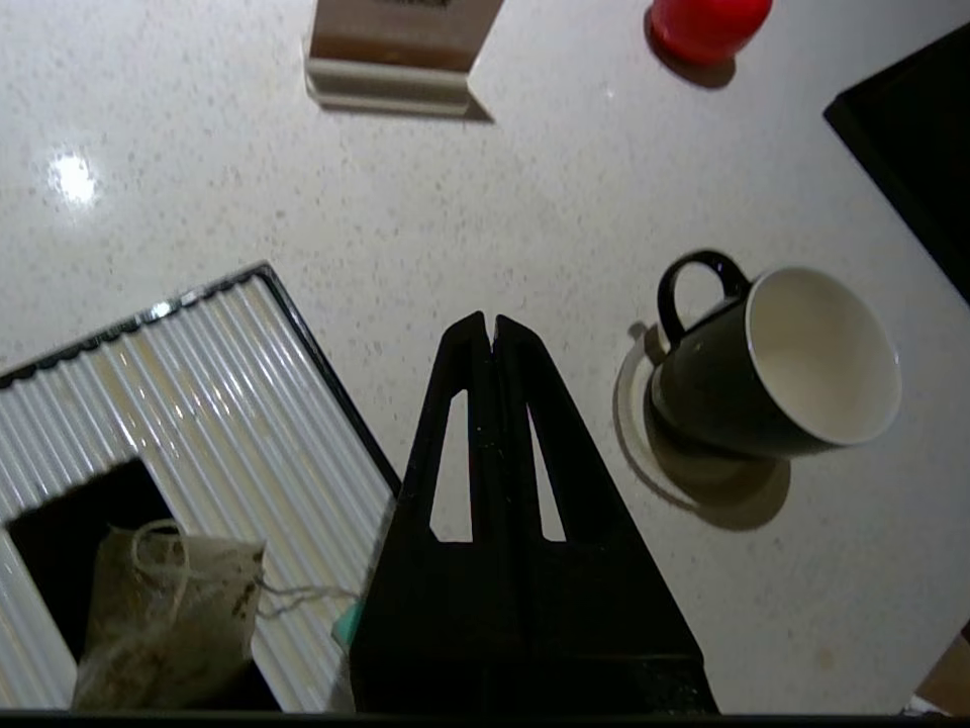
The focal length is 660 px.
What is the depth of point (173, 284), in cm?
31.6
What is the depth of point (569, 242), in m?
0.395
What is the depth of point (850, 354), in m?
0.324
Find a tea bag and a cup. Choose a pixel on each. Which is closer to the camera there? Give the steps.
Tea bag: pixel (178, 582), depth ≈ 13.7 cm
Cup: pixel (758, 405), depth ≈ 29.3 cm
Compare the depths: 13.7 < 29.3
Closer: tea bag
